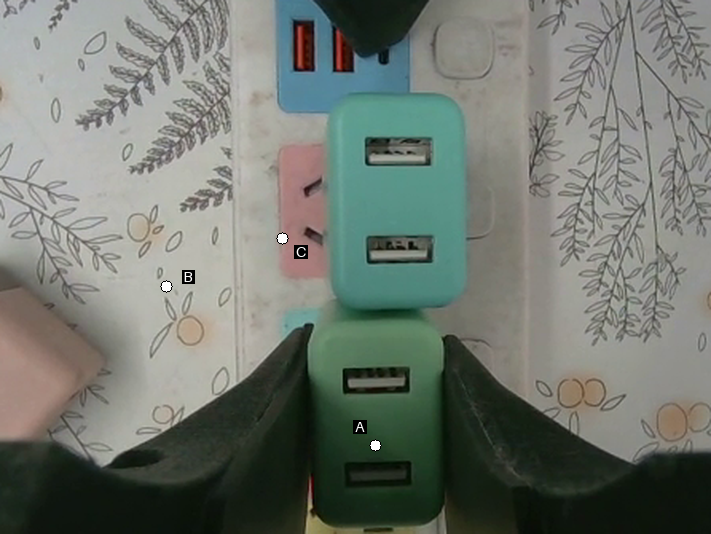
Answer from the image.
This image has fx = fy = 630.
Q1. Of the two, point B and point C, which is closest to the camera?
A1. Point C

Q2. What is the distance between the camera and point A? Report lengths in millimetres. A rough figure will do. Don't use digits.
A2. One hundred twenty-one millimetres

